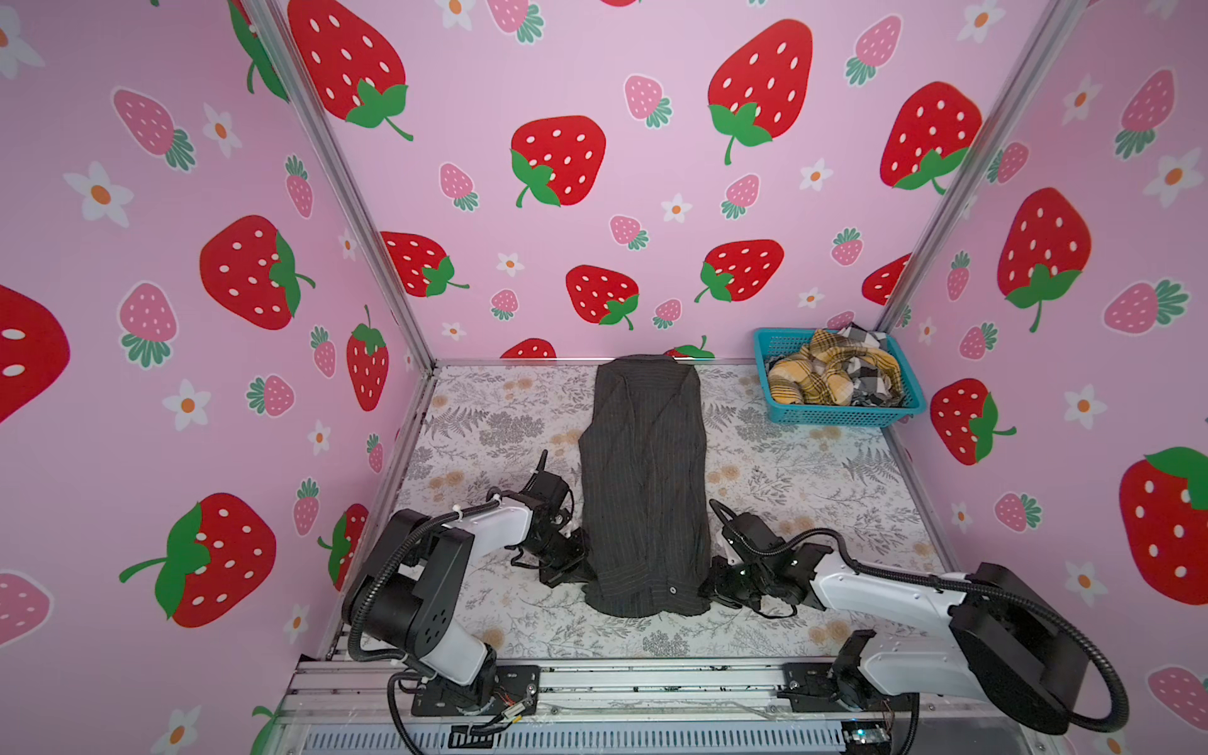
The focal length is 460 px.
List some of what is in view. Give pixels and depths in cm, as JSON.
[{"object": "dark grey pinstripe shirt", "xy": [640, 445], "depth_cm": 105.5}, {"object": "aluminium base rail frame", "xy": [328, 706], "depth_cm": 74.0}, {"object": "teal plastic basket", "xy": [911, 404], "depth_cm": 104.2}, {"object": "yellow plaid shirt", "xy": [852, 363], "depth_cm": 107.5}]
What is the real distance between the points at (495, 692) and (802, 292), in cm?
104.4
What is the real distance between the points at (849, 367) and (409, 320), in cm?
106.9
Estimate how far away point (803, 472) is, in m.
1.024
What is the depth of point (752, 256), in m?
1.037
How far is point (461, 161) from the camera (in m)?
0.883
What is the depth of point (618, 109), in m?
0.816
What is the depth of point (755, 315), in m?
1.166
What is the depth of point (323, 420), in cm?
83.4
